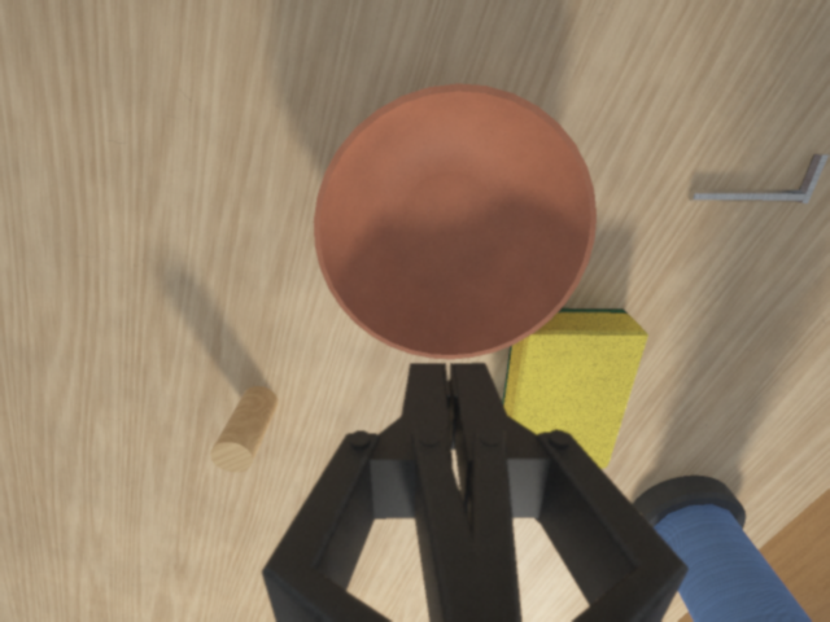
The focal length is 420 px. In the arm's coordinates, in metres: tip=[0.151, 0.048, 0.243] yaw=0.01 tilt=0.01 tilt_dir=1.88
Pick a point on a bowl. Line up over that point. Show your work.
Bowl: pixel (454, 222)
Where the gripper would land: (430, 239)
Gap right in the image ~ 0.014 m
Gap up in the image ~ 0.011 m
Image right, in the arm's axes = (cos(yaw), sin(yaw)) = (cos(0.01), sin(0.01)) = (1.000, 0.010)
Image up, in the arm's axes = (-sin(yaw), cos(yaw)) = (-0.010, 1.000)
Move = gap right * image right + gap up * image up = 0.014 * (1.000, 0.010) + 0.011 * (-0.010, 1.000) = (0.014, 0.011) m
Target = tip + move = (0.151, 0.048) + (0.014, 0.011) = (0.165, 0.059) m
Distance to move = sqrt(0.014**2 + 0.011**2) = 0.018 m
Lined up already (within 0.02 m)? 0.018 < 0.02, so yes
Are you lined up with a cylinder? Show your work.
Cylinder: pixel (244, 430)
Where the gripper would land: (430, 239)
Gap right in the image ~ -0.119 m
Gap up in the image ~ -0.114 m
Image right, in the arm's axes = (cos(yaw), sin(yaw)) = (cos(0.01), sin(0.01)) = (1.000, 0.010)
Image up, in the arm's axes = (-sin(yaw), cos(yaw)) = (-0.010, 1.000)
Move = gap right * image right + gap up * image up = -0.119 * (1.000, 0.010) + (-0.114) * (-0.010, 1.000) = (-0.118, -0.115) m
Target = tip + move = (0.151, 0.048) + (-0.118, -0.115) = (0.033, -0.067) m
Distance to move = sqrt((-0.118)**2 + (-0.115)**2) = 0.165 m
Lined up (within 0.02 m)? 0.165 >= 0.02, so no
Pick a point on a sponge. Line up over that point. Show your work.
Sponge: pixel (576, 376)
Where the gripper would land: (430, 239)
Gap right in the image ~ 0.092 m
Gap up in the image ~ -0.081 m
Image right, in the arm's axes = (cos(yaw), sin(yaw)) = (cos(0.01), sin(0.01)) = (1.000, 0.010)
Image up, in the arm's axes = (-sin(yaw), cos(yaw)) = (-0.010, 1.000)
Move = gap right * image right + gap up * image up = 0.092 * (1.000, 0.010) + (-0.081) * (-0.010, 1.000) = (0.093, -0.080) m
Target = tip + move = (0.151, 0.048) + (0.093, -0.080) = (0.244, -0.032) m
Distance to move = sqrt(0.093**2 + (-0.080)**2) = 0.123 m
Lined up already (within 0.02 m)? 0.123 >= 0.02, so no
